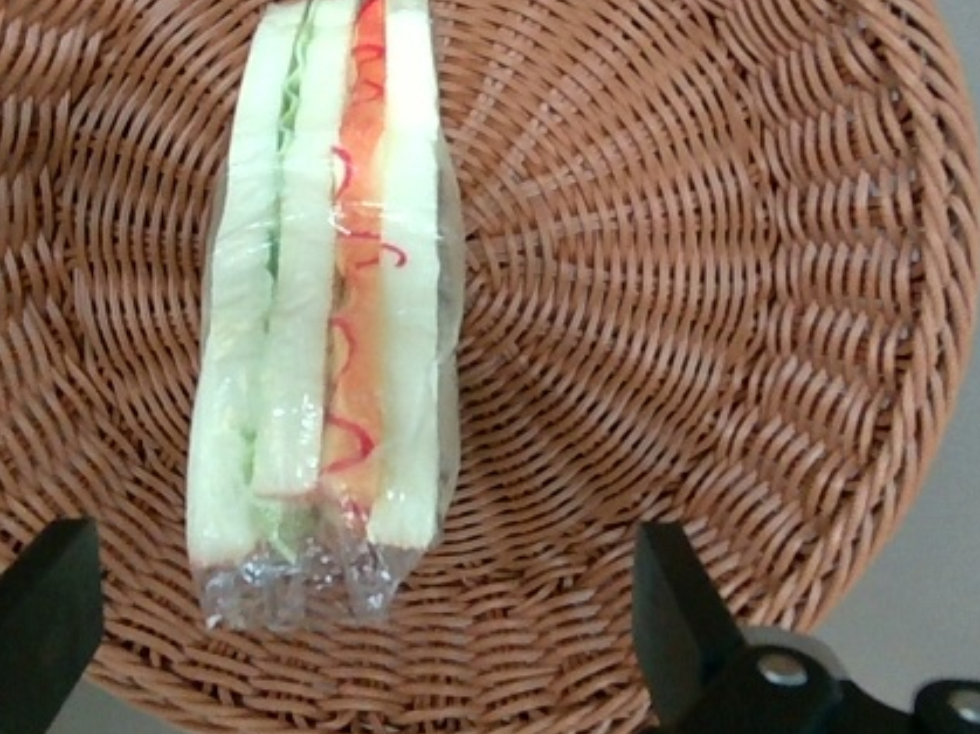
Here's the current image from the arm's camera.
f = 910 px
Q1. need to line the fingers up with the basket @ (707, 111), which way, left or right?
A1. right

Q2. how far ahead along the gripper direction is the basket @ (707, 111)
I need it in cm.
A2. 11.3 centimetres

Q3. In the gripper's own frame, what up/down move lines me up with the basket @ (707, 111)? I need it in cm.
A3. 7.4 centimetres up

